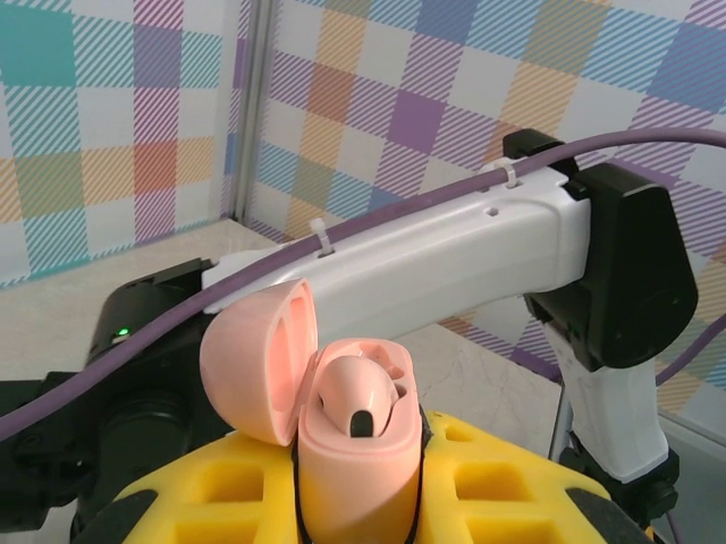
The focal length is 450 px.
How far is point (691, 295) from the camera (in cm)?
23.3
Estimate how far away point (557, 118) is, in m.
0.657
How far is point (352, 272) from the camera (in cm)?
19.2
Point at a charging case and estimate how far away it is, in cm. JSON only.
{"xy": [352, 487], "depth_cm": 6.3}
